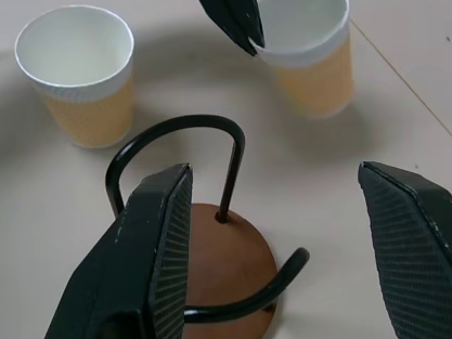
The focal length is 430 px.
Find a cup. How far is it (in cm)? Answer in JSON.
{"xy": [74, 51], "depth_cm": 30.7}
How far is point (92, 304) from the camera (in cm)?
6.1
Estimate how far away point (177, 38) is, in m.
0.392
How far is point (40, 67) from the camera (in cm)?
28.7
